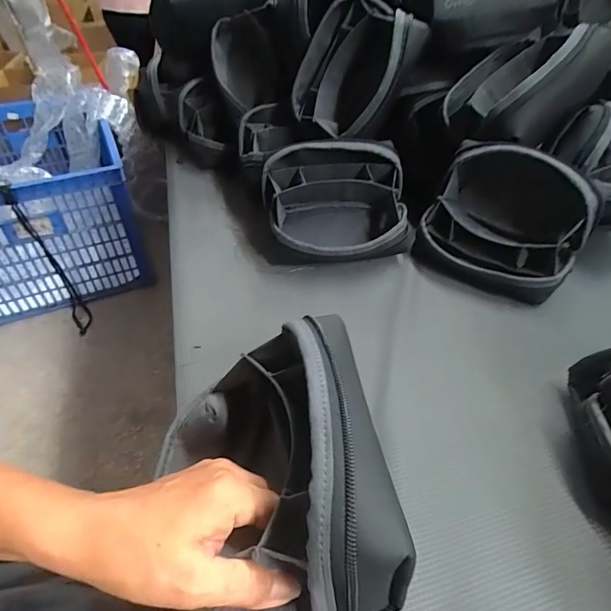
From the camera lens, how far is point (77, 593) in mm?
343

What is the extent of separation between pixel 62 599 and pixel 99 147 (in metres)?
2.19

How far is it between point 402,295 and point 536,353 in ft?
0.48

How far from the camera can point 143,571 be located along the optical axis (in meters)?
0.18

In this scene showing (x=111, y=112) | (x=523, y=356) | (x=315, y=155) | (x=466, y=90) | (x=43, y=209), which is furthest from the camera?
(x=111, y=112)

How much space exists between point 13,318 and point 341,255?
173.1 cm

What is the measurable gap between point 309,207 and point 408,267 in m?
0.14

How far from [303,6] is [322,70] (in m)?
0.08

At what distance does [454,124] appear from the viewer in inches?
19.92

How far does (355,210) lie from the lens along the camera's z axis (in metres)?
0.52

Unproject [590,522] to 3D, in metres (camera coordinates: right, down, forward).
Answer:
(0.207, 0.157, 0.294)

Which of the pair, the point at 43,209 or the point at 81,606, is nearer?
the point at 81,606

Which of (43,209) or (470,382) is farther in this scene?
(43,209)

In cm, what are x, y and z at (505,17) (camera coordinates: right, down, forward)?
(24.3, -35.0, 49.2)

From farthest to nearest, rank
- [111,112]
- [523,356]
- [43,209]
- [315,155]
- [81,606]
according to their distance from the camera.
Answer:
[111,112]
[43,209]
[315,155]
[523,356]
[81,606]

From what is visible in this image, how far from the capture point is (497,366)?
0.41 m

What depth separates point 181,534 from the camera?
0.18 metres

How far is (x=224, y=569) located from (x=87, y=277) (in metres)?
1.76

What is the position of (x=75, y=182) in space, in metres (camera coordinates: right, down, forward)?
(-0.831, -0.445, 1.463)

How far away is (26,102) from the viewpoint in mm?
2246

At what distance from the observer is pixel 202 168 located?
686mm

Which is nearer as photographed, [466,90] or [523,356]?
[523,356]

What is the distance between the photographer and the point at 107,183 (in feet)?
4.89
